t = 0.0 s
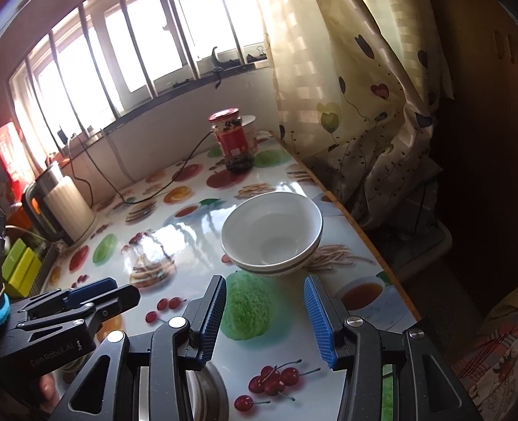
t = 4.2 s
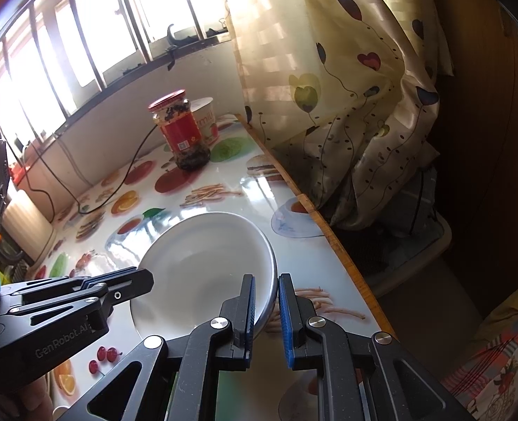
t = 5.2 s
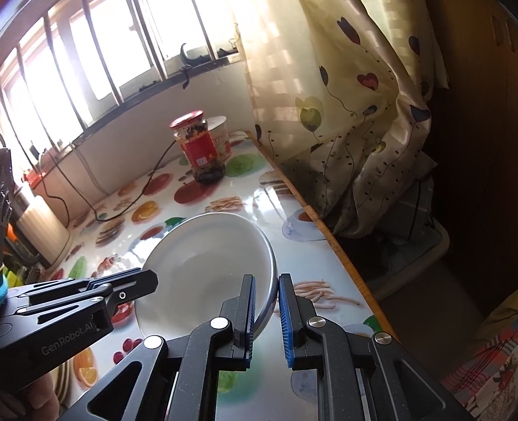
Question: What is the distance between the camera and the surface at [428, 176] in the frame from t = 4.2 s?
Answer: 44.3 centimeters

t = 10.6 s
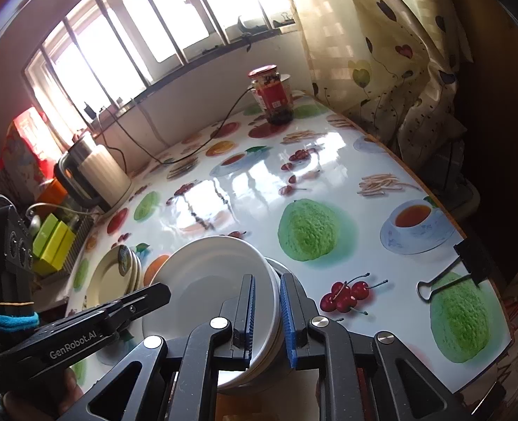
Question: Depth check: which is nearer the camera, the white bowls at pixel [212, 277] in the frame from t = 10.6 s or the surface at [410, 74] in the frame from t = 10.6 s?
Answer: the white bowls at pixel [212, 277] in the frame from t = 10.6 s

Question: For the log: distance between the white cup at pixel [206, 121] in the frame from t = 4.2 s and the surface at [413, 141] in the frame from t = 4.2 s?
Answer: 38.3 centimeters

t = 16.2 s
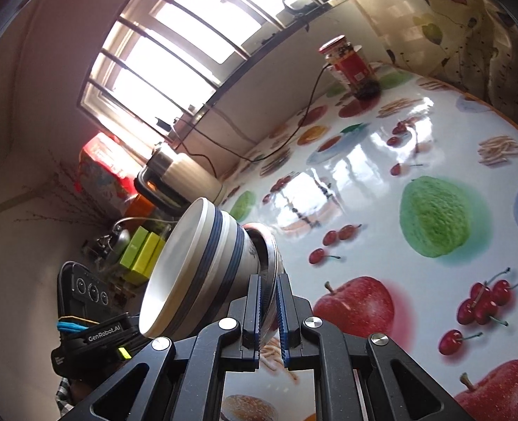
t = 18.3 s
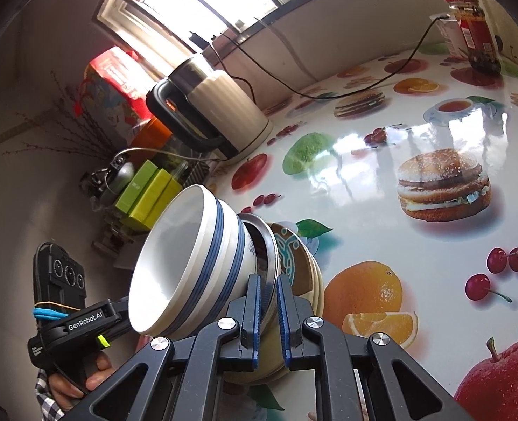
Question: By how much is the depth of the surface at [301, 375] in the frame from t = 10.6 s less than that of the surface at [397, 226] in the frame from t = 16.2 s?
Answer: 3.0 centimeters

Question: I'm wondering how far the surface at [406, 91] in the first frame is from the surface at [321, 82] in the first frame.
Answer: 18.3 centimeters

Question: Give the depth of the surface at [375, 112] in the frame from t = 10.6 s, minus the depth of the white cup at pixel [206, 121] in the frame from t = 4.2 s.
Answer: 5.9 centimeters

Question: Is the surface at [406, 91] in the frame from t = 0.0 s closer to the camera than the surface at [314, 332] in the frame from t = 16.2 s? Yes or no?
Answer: no

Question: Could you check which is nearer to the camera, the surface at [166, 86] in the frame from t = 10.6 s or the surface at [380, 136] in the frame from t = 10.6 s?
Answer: the surface at [380, 136] in the frame from t = 10.6 s

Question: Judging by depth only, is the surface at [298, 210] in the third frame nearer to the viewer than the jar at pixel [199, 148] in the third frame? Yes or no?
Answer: yes

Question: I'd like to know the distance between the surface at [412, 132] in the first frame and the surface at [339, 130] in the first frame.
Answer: 17.3 centimeters

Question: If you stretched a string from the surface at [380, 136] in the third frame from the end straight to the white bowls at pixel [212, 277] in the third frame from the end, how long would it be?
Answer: 51.4 centimeters

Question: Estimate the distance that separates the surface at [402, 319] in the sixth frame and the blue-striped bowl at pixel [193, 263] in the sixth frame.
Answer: 13.4 centimeters

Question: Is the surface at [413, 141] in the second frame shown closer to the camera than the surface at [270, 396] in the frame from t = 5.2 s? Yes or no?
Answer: no

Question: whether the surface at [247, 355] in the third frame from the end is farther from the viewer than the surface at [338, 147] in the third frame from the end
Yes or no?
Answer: no

